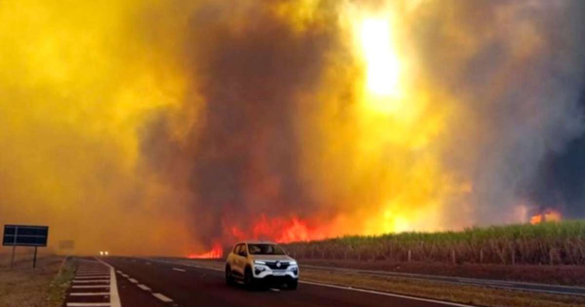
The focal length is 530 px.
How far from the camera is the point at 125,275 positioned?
33125mm

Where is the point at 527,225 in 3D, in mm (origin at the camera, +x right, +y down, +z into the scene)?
(18559, 5673, 41906)

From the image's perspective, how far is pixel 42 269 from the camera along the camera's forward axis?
50031mm

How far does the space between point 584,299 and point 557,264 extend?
59.5ft

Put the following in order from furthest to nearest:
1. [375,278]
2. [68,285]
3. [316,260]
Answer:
[316,260] → [375,278] → [68,285]

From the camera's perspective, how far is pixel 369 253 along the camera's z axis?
5766cm

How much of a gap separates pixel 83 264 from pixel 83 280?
36.5 m

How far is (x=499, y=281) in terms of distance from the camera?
100ft

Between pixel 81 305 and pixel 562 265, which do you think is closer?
pixel 81 305

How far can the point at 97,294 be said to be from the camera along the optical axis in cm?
2031

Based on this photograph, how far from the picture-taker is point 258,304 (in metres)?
16.6

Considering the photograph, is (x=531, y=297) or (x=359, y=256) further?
(x=359, y=256)

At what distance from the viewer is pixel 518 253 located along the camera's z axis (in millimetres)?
39344

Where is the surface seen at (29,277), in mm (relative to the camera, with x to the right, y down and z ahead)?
(-17809, 8384, 36031)

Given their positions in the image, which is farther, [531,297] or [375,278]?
[375,278]

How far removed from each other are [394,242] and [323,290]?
1324 inches

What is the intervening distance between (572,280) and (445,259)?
49.8 ft

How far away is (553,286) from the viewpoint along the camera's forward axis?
1003 inches

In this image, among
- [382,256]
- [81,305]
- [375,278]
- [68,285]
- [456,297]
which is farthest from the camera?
[382,256]

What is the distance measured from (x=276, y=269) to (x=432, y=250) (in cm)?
2890

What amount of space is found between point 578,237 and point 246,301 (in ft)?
89.2

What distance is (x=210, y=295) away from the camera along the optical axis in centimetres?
1923

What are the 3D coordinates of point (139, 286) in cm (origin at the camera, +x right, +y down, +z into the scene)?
(-670, 582, 2320)
